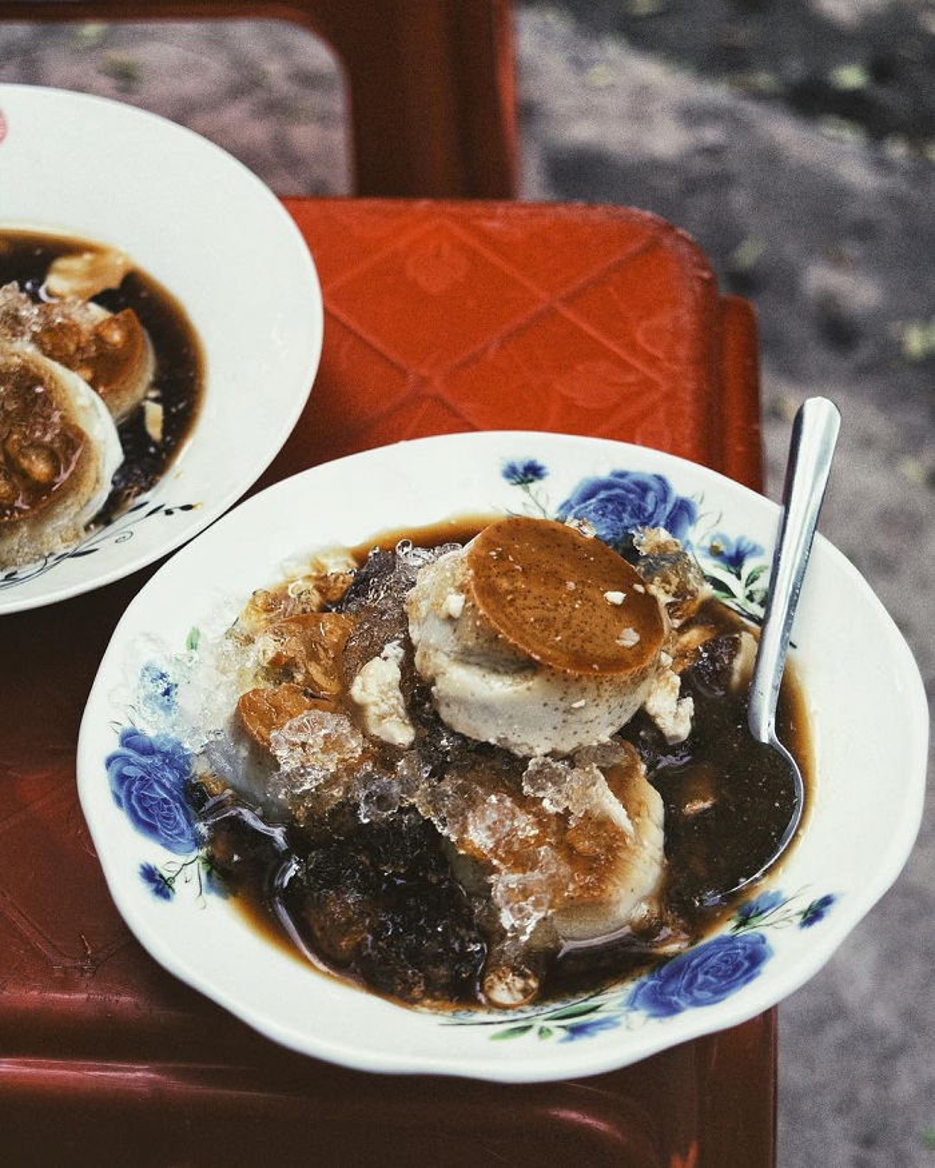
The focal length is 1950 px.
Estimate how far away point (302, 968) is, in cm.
43.3
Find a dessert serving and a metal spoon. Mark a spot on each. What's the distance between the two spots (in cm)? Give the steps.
Dessert serving: at (492, 760), depth ≈ 46.3 cm
Metal spoon: at (790, 586), depth ≈ 48.4 cm
Difference in the image plane ≈ 8.5 cm
Depth difference = 48.4 - 46.3 = 2.1 cm
Distance = √(difference in the image plane² + depth difference²) = √(8.5² + 2.1²) = 8.8 cm
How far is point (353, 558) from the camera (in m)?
0.513
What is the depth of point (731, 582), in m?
0.506
